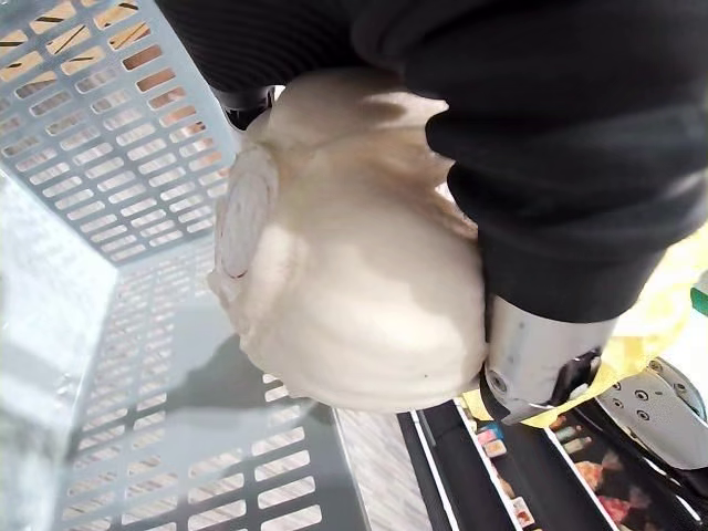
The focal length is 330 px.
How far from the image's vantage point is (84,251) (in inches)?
12.07

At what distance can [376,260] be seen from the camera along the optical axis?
0.248 feet

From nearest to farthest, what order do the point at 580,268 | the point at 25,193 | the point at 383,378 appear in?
the point at 580,268 → the point at 383,378 → the point at 25,193

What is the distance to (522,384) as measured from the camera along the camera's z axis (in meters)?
0.08

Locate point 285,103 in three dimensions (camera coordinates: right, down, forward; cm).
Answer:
(-1.9, -4.3, 8.3)

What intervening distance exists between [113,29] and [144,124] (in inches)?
2.39

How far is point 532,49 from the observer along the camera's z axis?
0.04 meters

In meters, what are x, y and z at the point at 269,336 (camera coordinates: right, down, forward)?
(-0.025, 0.016, 0.089)

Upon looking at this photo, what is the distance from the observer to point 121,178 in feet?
0.91

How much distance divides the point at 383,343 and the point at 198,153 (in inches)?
10.58

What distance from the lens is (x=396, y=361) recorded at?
8.1 cm

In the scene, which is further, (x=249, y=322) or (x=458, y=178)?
(x=249, y=322)

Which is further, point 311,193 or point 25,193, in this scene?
point 25,193

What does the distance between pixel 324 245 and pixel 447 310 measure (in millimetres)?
33

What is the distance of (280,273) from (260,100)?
63 mm

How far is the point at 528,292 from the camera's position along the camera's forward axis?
69mm

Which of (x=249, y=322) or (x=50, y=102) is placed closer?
(x=249, y=322)

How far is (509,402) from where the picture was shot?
0.286 ft

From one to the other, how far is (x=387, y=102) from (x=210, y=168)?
25.3 cm

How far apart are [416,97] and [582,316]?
0.06 m

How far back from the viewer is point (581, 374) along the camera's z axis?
0.256 ft

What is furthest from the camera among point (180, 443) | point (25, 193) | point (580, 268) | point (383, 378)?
point (25, 193)

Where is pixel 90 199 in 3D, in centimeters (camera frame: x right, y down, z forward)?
(-23.2, -6.5, 28.5)
